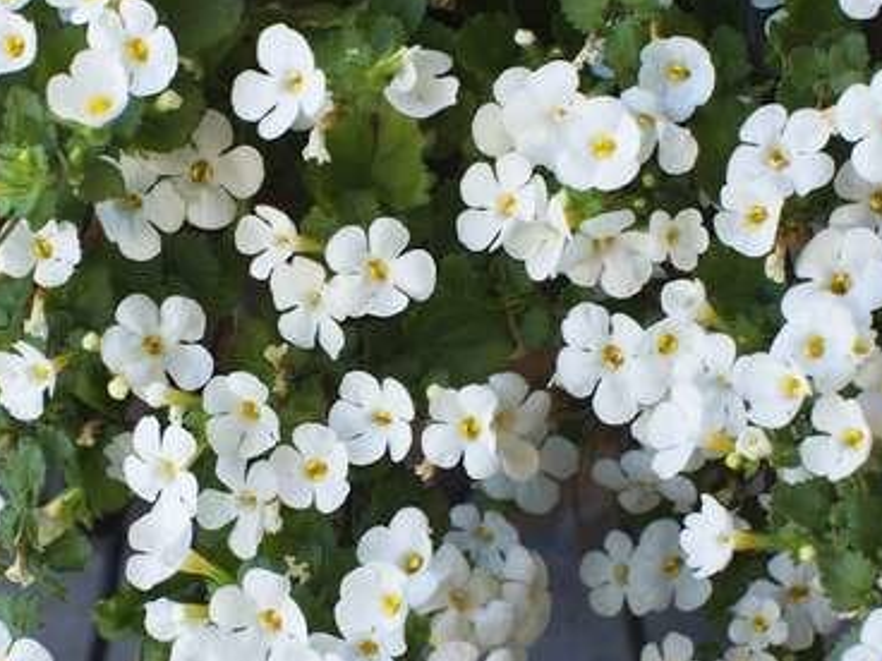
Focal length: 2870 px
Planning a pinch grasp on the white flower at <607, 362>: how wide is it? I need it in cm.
2.0
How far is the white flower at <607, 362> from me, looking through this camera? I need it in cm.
47.5
